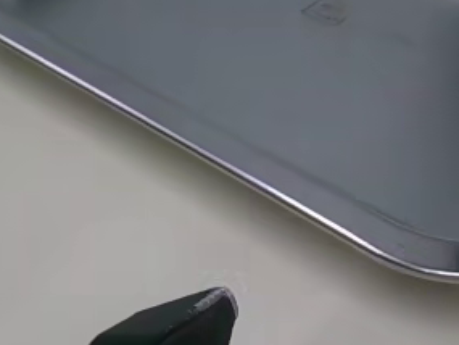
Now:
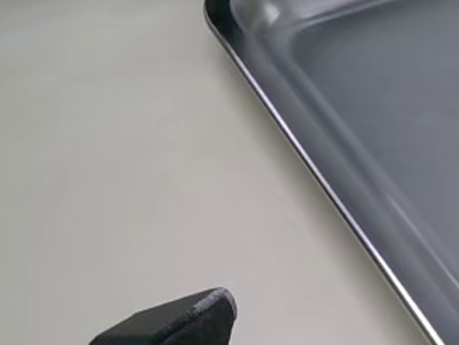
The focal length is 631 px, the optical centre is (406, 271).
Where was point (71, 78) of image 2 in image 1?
out of view
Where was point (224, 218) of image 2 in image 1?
[5, 158]
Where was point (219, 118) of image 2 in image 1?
out of view
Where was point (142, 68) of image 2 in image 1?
out of view
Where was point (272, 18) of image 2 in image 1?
out of view
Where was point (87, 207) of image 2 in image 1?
out of view
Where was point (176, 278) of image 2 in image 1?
out of view
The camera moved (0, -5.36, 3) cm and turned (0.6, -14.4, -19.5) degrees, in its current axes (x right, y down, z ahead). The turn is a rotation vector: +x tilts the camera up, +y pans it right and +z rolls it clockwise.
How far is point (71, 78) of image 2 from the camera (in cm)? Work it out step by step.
In image 1: out of view, so can't triangulate
Depth: about 25.5 cm
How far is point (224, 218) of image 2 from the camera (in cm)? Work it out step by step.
In image 1: (5, 158)
Lens distortion: too large to triangulate
Depth: about 21.4 cm
